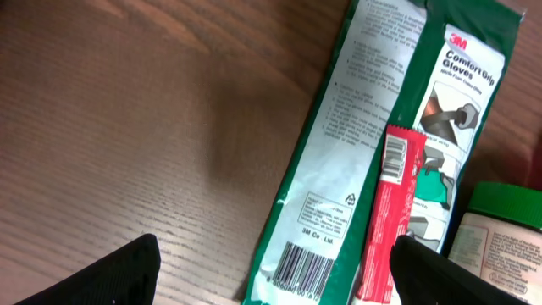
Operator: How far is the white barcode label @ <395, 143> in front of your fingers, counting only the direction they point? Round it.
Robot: Projected onto the approach axis, the distance from the fingertips to the white barcode label @ <395, 143> comes to 11 cm.
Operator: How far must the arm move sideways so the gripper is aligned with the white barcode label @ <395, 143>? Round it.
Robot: The side offset from the fingertips to the white barcode label @ <395, 143> works out to 9 cm right.
